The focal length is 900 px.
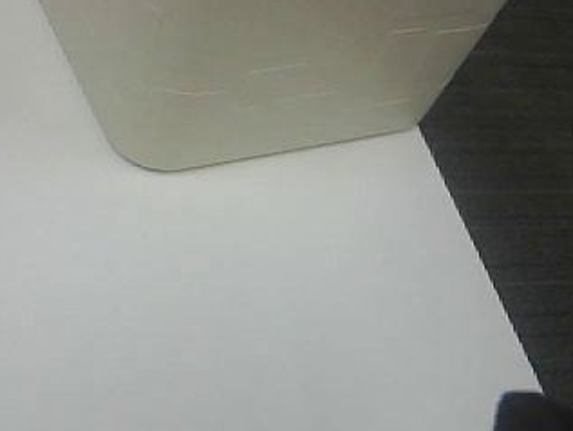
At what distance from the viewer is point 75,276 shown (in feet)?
1.37

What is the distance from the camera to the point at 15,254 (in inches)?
16.37

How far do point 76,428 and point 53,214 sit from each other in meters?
0.11

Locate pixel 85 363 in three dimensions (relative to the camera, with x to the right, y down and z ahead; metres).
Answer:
(-0.088, 0.065, 0.392)

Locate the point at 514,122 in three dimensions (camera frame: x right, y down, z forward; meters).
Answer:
(0.415, -0.171, 1.738)

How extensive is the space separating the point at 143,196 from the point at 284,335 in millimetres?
103

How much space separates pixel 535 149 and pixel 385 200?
4.141ft

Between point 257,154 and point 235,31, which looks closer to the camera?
point 235,31

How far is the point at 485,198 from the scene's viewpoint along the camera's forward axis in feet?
5.20

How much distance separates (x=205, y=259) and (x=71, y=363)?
0.295 ft

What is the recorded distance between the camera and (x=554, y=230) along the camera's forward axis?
1583 millimetres

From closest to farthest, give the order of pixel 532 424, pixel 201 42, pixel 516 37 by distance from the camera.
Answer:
pixel 532 424 < pixel 201 42 < pixel 516 37

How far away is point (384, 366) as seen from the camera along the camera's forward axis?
440mm

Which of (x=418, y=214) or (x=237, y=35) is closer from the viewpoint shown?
(x=237, y=35)

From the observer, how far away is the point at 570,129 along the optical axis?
1774 mm

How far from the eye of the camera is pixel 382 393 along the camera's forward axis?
430 millimetres

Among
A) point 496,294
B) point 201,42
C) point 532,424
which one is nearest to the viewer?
point 532,424

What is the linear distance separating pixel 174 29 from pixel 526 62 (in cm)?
158.5

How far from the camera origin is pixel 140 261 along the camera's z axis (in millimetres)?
434

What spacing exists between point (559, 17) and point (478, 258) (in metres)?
1.63

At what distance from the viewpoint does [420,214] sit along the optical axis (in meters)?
0.51

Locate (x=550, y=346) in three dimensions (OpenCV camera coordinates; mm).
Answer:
(392, 197, 1419)

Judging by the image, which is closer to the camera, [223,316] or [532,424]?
[532,424]
